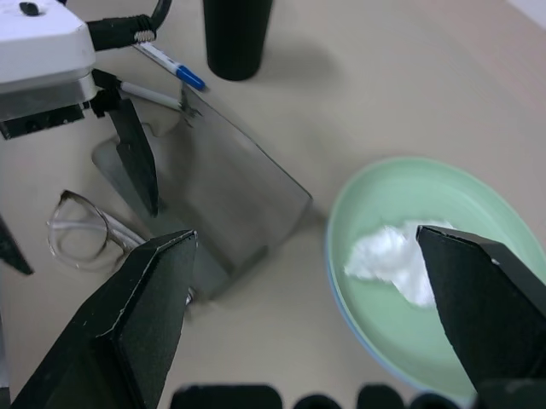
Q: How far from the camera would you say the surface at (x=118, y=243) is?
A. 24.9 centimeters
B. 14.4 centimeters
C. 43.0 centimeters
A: A
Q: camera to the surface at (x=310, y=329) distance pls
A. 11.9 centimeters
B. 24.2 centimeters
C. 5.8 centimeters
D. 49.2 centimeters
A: B
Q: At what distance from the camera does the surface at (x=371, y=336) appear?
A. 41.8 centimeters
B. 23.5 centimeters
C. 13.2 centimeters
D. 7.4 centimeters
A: B
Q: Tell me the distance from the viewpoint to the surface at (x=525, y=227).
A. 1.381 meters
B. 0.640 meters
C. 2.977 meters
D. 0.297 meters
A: D
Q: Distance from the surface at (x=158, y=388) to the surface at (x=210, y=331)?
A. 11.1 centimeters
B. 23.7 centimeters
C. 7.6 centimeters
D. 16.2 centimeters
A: D
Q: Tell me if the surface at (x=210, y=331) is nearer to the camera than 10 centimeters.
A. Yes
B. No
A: B
